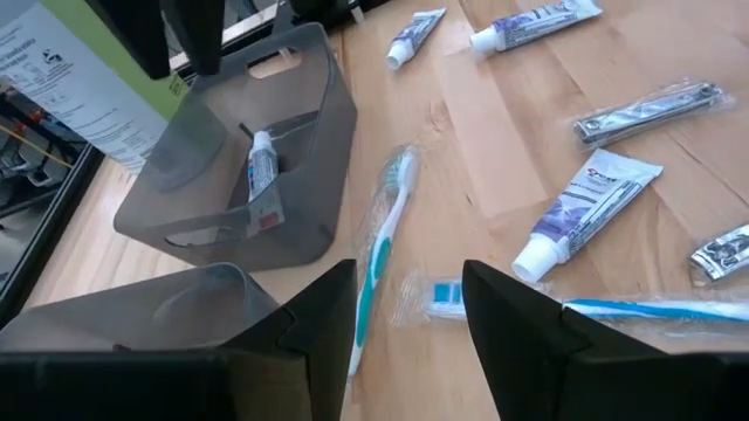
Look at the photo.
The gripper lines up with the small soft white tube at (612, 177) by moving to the right.
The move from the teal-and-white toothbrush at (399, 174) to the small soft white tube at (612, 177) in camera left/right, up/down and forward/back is 4.6 in right, 0.3 in down and 2.3 in back.
